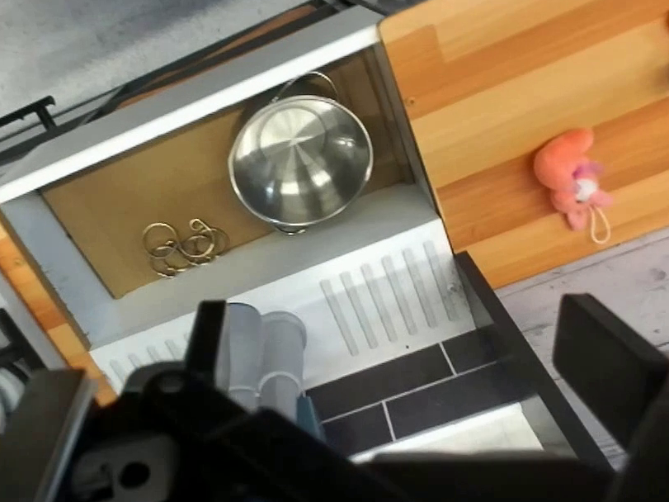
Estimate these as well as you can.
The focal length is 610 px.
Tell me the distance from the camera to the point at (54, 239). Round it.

about 53 centimeters

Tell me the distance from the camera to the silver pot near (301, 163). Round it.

about 53 centimeters

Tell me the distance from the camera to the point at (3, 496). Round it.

about 8 centimeters

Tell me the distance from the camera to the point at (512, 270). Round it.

about 52 centimeters

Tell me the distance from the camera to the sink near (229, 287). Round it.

about 53 centimeters

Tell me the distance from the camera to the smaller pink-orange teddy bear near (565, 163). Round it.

about 46 centimeters

